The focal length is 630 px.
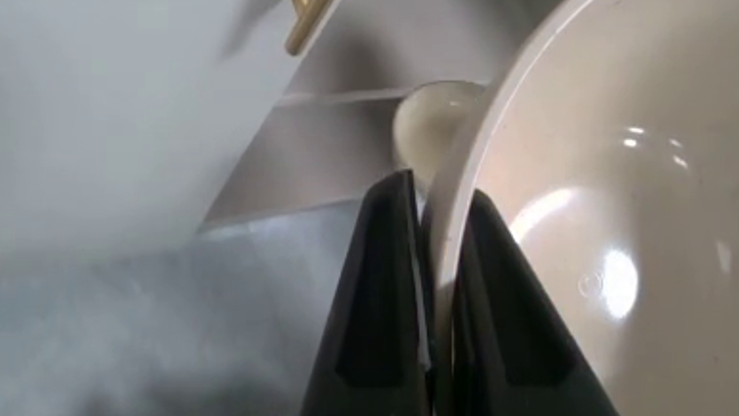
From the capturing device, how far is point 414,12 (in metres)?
0.633

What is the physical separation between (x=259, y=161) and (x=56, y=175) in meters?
0.346

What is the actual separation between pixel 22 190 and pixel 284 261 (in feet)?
1.484

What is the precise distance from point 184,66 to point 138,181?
17.3 cm

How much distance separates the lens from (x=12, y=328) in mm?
684

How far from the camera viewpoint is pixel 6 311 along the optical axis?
68.7 cm

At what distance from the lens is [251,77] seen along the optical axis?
0.419m

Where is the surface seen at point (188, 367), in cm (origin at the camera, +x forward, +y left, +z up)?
(76.2, 22.1, -19.5)

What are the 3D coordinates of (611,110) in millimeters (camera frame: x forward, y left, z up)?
(156, -60, 24)

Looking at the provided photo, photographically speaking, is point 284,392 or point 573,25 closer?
point 573,25

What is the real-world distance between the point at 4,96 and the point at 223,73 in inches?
4.81

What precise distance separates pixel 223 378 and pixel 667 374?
0.688 metres

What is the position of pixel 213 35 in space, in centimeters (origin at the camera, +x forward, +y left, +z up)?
(35.0, 8.6, 9.5)

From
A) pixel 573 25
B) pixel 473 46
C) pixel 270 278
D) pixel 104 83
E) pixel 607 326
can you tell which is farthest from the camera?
pixel 270 278

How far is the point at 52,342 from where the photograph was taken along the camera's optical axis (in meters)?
0.699

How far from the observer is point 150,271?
78.0 centimetres

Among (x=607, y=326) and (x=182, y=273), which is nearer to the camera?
(x=607, y=326)

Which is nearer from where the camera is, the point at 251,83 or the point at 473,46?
the point at 251,83

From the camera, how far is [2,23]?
275mm

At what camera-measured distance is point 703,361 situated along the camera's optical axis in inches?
6.54

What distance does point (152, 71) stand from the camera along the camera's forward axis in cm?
36.1

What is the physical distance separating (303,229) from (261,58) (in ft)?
1.720

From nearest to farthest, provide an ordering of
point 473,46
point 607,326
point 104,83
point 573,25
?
1. point 573,25
2. point 607,326
3. point 104,83
4. point 473,46
